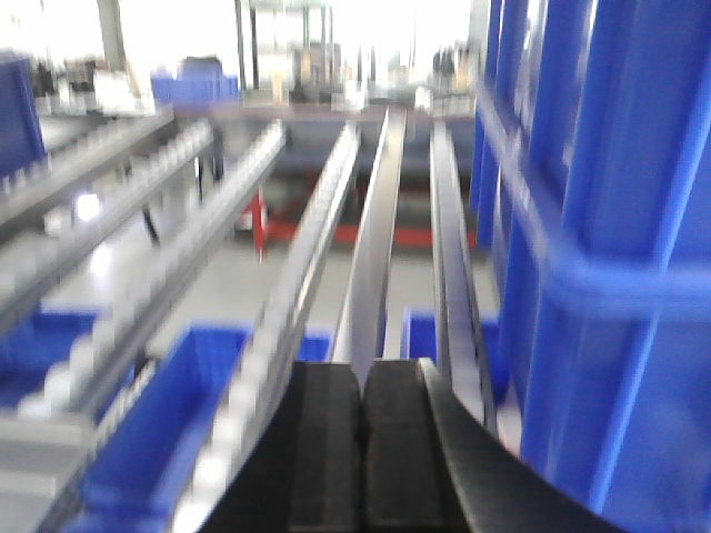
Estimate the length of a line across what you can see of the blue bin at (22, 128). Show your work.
Real span ~ 16.2 cm
Edge pixels: (22, 58), (22, 167)
Apparent span = 167 - 58 = 109 px
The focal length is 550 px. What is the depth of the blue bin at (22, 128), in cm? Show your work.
Depth = focal length * real span / apparent span = 550 * 16.2 / 109 = 81.7 cm
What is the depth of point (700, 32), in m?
0.210
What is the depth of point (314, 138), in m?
1.074
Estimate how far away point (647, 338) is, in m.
0.249
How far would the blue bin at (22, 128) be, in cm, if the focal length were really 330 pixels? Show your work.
Depth = focal length * real span / apparent span = 330 * 16.2 / 109 = 49.0 cm
